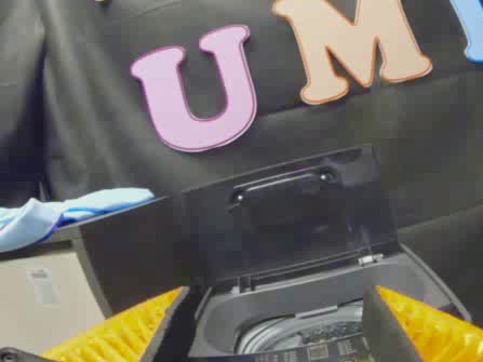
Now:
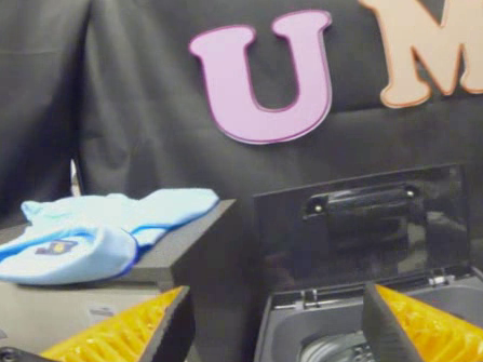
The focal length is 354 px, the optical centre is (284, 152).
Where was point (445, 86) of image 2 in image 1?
[364, 79]
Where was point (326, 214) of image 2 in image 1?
[247, 202]
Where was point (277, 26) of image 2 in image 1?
[203, 43]
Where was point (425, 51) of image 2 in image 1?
[339, 49]
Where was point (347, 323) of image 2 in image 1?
[280, 306]
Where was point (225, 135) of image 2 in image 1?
[167, 146]
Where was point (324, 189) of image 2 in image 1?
[244, 180]
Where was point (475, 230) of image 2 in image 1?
[418, 214]
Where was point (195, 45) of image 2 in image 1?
[135, 69]
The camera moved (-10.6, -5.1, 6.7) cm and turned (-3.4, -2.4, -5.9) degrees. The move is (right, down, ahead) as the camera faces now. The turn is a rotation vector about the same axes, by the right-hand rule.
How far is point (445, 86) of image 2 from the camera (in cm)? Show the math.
Match in image 1: (364, 79)
Lens distortion: too large to triangulate
Depth ≈ 67.4 cm
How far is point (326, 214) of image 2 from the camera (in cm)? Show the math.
Match in image 1: (247, 202)
Lens distortion: too large to triangulate
Depth ≈ 53.4 cm
